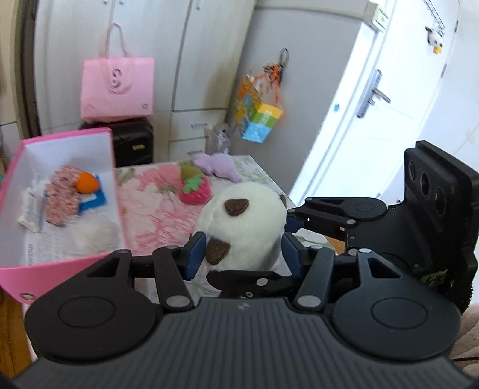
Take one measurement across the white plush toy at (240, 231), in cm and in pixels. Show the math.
Actual span ≈ 6.4 cm
Edge pixels: (235, 183), (244, 270)
Span in the image = √((244 − 235)² + (270 − 183)²) = 87 px
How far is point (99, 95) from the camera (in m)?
0.70
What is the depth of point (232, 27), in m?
0.93
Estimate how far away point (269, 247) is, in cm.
14.4
